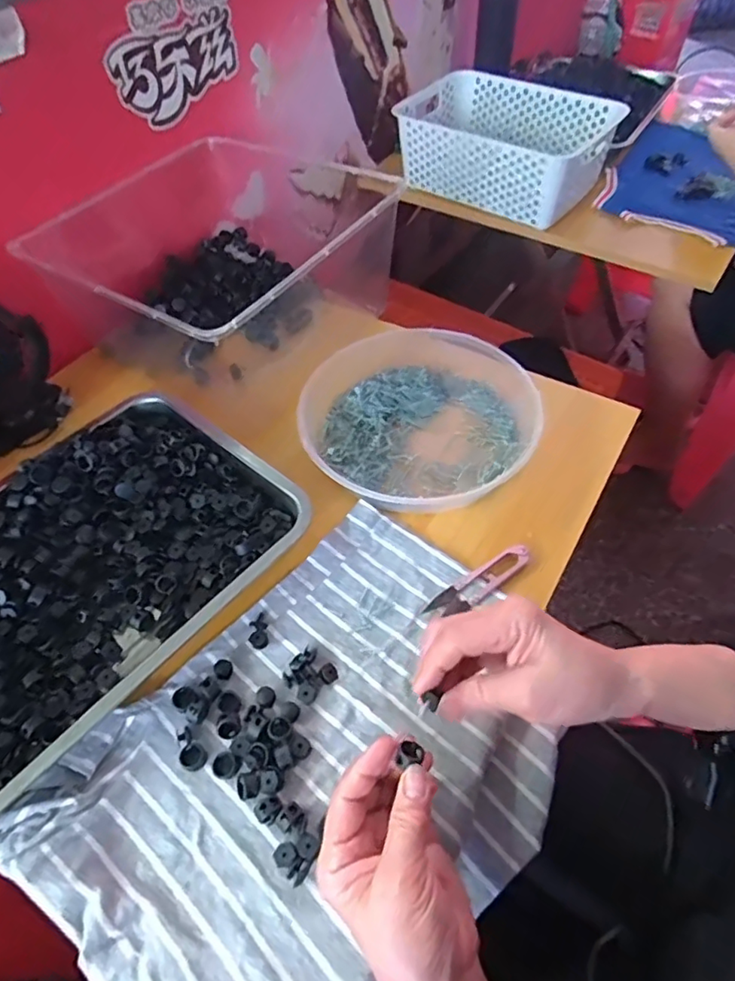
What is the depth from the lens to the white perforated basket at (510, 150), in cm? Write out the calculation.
Edge pixels: (392, 113), (606, 159)
True size across the view ≈ 34.6 cm
Size in pixels = sqrt((606 - 392)^2 + (159 - 113)^2) = 219 px
Focal length ≈ 570 px
Distance from the camera = focal length * true size / size in pixels = 570 * 34.6 / 219 = 90.1 cm
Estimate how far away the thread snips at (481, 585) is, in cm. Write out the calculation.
Edge pixels: (423, 615), (526, 548)
True size across the view ≈ 10.1 cm
Size in pixels = sqrt((526 - 423)^2 + (615 - 548)^2) = 123 px
Distance from the camera = focal length * true size / size in pixels = 570 * 10.1 / 123 = 46.8 cm
